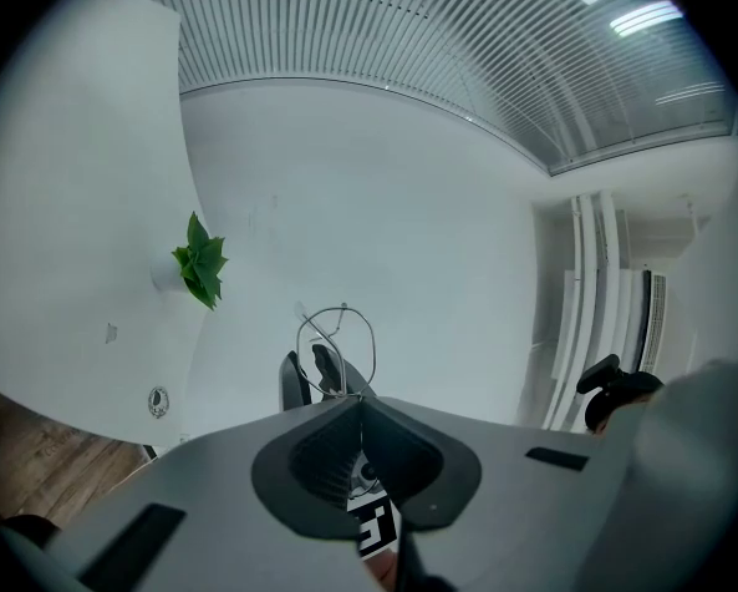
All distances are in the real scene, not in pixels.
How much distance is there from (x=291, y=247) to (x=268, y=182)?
246 millimetres

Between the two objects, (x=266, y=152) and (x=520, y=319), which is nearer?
(x=266, y=152)

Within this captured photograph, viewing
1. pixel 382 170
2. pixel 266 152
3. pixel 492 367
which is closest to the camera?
pixel 266 152

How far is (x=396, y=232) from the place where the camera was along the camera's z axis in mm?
685

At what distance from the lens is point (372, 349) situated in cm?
69.4

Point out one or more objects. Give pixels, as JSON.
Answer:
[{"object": "glasses", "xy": [336, 347]}]

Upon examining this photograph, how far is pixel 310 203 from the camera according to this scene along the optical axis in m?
0.59

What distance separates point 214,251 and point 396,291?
1.882 ft

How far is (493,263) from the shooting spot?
0.83 m

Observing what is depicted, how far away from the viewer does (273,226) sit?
1.881 feet

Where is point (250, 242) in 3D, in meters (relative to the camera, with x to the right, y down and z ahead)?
(-0.395, -0.182, 0.559)

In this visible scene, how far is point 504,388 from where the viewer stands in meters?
0.95

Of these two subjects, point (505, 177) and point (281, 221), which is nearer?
point (281, 221)

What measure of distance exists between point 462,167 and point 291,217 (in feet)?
2.40

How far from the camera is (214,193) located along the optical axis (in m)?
0.50

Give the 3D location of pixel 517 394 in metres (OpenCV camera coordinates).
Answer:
(1.031, 0.676, 1.010)

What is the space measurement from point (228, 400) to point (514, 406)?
1678 millimetres

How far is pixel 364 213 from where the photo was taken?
647 mm
